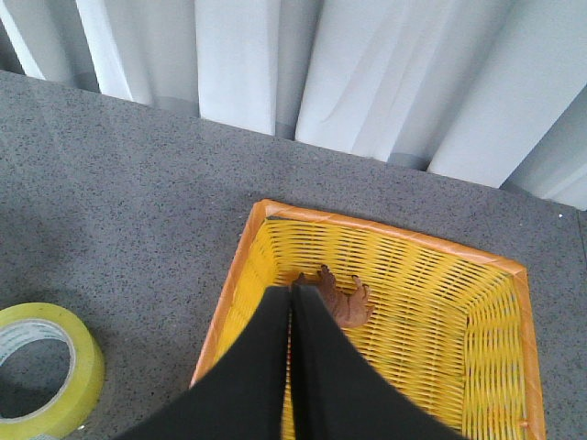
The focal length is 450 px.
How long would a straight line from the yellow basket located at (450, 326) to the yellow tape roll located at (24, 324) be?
Approximately 405 mm.

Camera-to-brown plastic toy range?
Maybe 449 mm.

